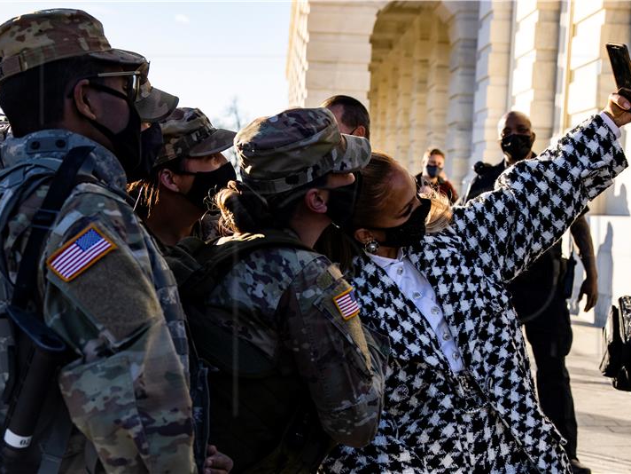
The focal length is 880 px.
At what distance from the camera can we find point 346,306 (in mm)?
1976

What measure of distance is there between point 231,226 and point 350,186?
1.07ft

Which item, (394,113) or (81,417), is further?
(394,113)

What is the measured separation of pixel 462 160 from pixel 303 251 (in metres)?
15.8

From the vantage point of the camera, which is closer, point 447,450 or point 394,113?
point 447,450

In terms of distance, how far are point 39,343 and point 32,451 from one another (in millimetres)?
237

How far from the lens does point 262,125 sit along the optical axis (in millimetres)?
2125

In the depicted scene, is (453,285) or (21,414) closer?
(21,414)

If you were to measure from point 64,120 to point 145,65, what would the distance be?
262 mm

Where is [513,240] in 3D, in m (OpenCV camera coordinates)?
(0.63, 0.01, 2.83)

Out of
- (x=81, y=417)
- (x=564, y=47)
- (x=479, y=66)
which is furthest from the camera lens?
(x=479, y=66)

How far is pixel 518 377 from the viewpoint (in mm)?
2675

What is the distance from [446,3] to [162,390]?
53.1 feet

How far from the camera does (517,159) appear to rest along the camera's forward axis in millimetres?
5712

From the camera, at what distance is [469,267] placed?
274 centimetres

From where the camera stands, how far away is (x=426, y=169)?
31.7ft

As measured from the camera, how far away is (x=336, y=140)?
2.13 m

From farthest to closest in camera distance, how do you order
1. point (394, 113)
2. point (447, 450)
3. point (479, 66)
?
point (394, 113)
point (479, 66)
point (447, 450)

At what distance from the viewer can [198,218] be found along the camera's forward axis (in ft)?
9.95

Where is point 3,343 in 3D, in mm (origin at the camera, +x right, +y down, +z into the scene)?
(-588, 201, 1666)

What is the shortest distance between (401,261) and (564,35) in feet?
33.6

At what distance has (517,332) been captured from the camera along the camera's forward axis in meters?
2.79

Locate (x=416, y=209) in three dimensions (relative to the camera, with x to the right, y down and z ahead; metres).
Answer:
(0.30, -0.08, 2.61)
